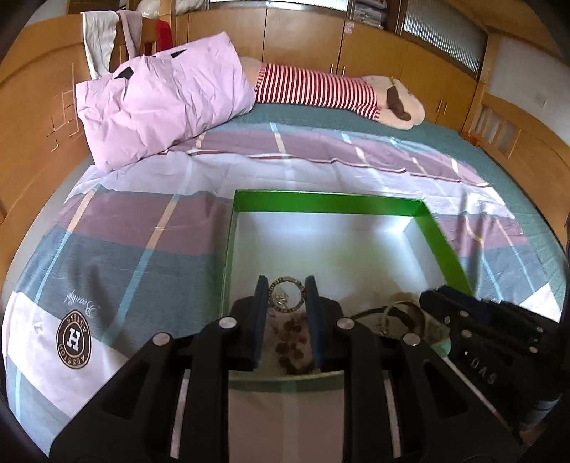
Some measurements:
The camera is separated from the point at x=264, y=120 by 25.1 in.
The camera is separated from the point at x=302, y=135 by 22.1 in.
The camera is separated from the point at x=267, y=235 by 12.0 in.
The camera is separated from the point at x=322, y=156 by 19.5 in.
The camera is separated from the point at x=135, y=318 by 7.8 in.
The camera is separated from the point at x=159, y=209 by 12.8 in.
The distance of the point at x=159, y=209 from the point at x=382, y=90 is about 37.8 in.
